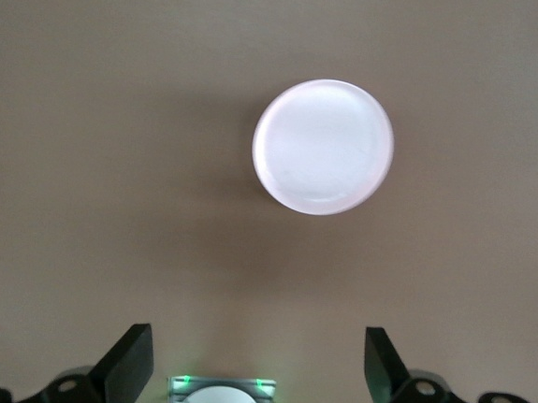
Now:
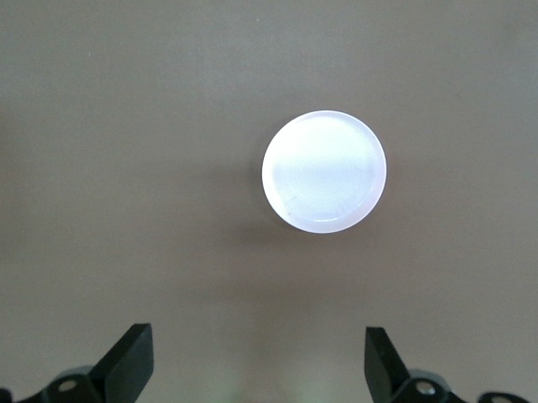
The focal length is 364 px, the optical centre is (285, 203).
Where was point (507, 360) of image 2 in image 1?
[468, 350]
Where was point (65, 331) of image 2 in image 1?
[14, 285]
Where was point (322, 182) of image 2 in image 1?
[318, 159]
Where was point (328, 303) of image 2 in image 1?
[306, 283]
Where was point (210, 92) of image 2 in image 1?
[203, 37]
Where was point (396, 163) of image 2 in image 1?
[400, 148]
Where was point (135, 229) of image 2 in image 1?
[101, 185]
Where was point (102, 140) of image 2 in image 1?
[67, 77]
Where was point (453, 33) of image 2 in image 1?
[491, 10]
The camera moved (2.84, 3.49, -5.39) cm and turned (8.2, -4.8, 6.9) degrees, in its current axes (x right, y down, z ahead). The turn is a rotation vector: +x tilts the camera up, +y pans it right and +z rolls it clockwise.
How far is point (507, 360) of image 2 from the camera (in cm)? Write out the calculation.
In image 1: (468, 350)
Lens distortion: small
With the camera's turn undone = (468, 350) rotated by (-8.2, 4.8, -6.9) degrees = (545, 396)
Parallax in x = 545 - 507 = 38 px
Pixels from centre = 545 - 285 = 260 px
Depth = (focal length × move right - pixels from centre × move ahead) / parallax = (364 × 2.84 - 260 × (-5.39)) / 38 = (1033.76 - (-1401.4)) / 38 = 2435.16 / 38 = 64.1 cm
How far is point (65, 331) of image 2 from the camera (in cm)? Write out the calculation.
In image 1: (14, 285)
Lens distortion: small
With the camera's turn undone = (14, 285) rotated by (-8.2, 4.8, -6.9) degrees = (62, 366)
Parallax in y = 366 - 331 = 35 px
Pixels from centre = 366 - 203 = 163 px
Depth = (focal length × move down - pixels from centre × move ahead) / parallax = (364 × 3.49 - 163 × (-5.39)) / 35 = (1270.36 - (-878.57)) / 35 = 2148.93 / 35 = 61.4 cm
